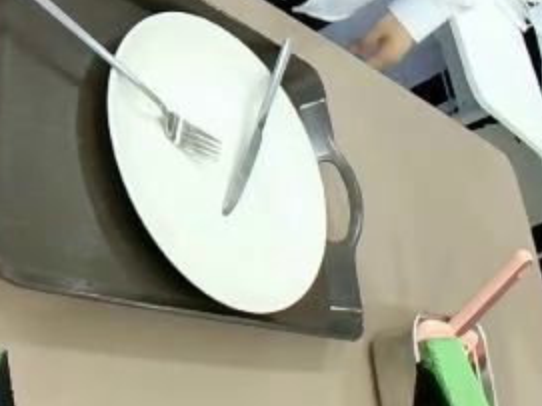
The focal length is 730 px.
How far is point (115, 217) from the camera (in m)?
0.495
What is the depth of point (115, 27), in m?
0.563
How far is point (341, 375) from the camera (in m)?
0.625
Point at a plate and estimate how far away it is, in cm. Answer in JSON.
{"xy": [253, 259], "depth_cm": 56.5}
